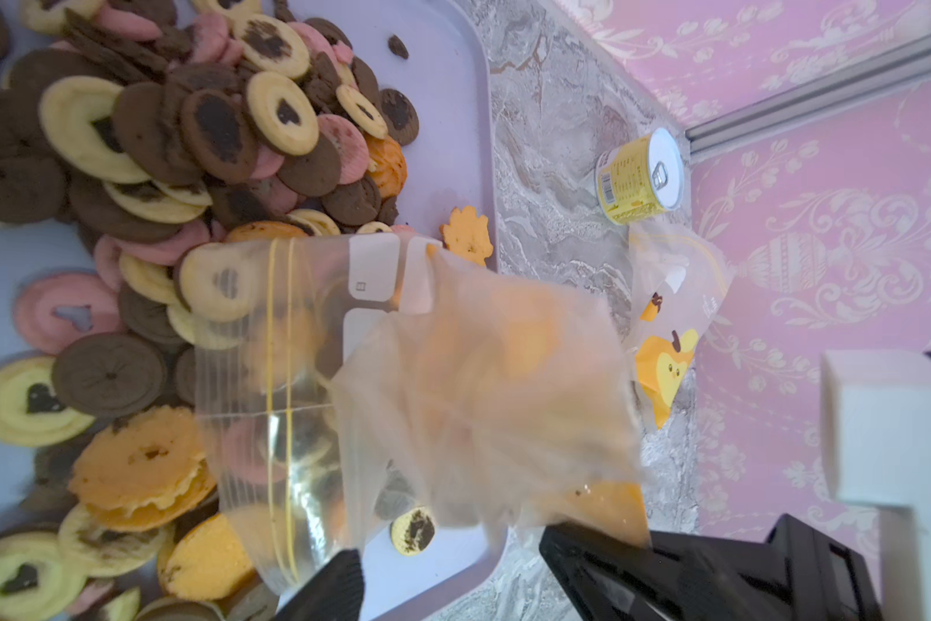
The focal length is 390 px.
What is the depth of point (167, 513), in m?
0.14
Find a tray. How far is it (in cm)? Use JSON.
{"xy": [441, 78], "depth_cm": 27.4}
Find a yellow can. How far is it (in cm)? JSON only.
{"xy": [638, 168], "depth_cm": 37.6}
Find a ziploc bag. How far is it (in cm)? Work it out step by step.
Pixel: (681, 270)
Endpoints: (674, 398), (683, 226)
Size in the image = sqrt((683 - 674)^2 + (398 - 226)^2) = 172 px
Real size ≈ 17.9 cm
Depth = focal length * real size / size in the image = 390 * 17.9 / 172 = 40.6 cm
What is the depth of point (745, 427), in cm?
60.1
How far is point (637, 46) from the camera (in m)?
0.46
